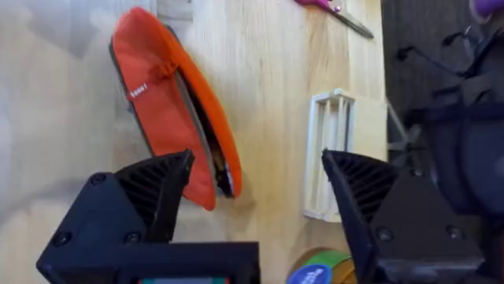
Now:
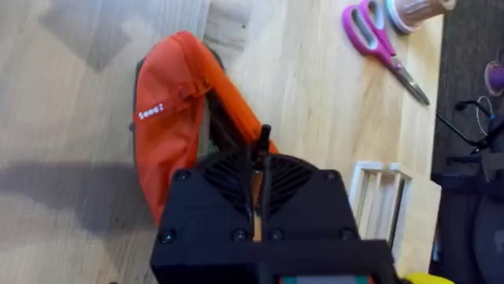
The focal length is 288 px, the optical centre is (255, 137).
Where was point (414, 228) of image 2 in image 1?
[365, 140]
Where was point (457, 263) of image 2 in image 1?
[454, 186]
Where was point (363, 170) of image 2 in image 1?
[317, 102]
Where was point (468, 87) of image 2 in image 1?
[453, 20]
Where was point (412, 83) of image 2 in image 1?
[353, 21]
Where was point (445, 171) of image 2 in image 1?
[432, 104]
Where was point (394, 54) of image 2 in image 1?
[331, 0]
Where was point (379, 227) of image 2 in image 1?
[336, 145]
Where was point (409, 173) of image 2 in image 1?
[352, 95]
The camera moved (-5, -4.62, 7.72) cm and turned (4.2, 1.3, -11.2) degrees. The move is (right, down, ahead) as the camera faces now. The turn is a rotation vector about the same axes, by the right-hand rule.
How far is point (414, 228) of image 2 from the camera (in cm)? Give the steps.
Match in image 1: (365, 140)
Lens distortion: small
Without the rotation = (365, 140) rotated by (-4.2, -1.3, 11.2) degrees = (354, 182)
Parallax in x = 354 − 414 = -60 px
Pixels from centre = 354 − 255 = 99 px
Depth = (focal length × move right − pixels from centre × move ahead) / parallax = (288 × (-5) − 99 × 7.72) / (-60) = (-1440 − 764.28) / (-60) = -2204.28 / (-60) = 36.7 cm
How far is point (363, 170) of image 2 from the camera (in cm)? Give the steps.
Match in image 1: (317, 102)
Lens distortion: small
Without the rotation = (317, 102) rotated by (-4.2, -1.3, 11.2) degrees = (313, 135)
Parallax in x = 313 − 363 = -50 px
Pixels from centre = 313 − 255 = 58 px
Depth = (focal length × move right − pixels from centre × move ahead) / parallax = (288 × (-5) − 58 × 7.72) / (-50) = (-1440 − 447.76) / (-50) = -1887.76 / (-50) = 37.8 cm
